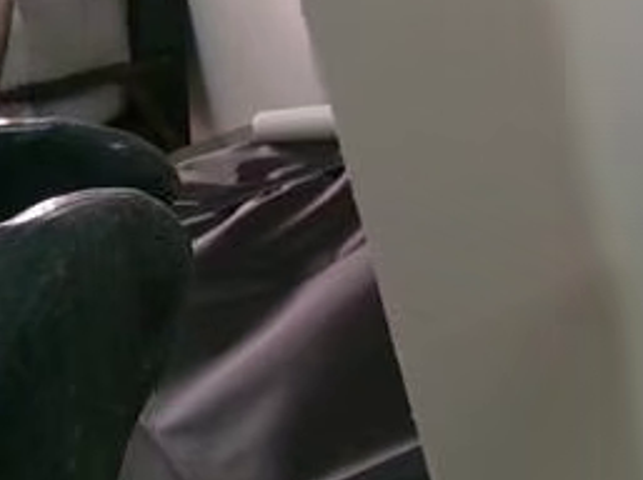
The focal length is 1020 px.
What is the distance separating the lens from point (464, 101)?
0.116 meters

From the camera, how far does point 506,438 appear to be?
0.132 m

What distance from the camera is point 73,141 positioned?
0.248 meters

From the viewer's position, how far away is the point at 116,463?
0.087 metres

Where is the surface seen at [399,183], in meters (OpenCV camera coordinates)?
(0.009, -0.007, 0.122)

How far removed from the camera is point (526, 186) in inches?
4.65

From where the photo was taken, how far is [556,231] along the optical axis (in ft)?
0.392

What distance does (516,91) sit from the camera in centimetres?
11.4

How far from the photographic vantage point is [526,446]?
131 millimetres

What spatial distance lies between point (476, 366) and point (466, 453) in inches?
0.51

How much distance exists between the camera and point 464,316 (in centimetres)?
12.7

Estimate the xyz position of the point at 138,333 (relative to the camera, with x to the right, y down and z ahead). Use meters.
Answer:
(-0.016, 0.008, 0.091)

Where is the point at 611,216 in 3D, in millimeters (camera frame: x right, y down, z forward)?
(34, -3, 118)

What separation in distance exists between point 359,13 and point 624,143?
1.45 inches

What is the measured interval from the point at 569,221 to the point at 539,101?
0.049 ft
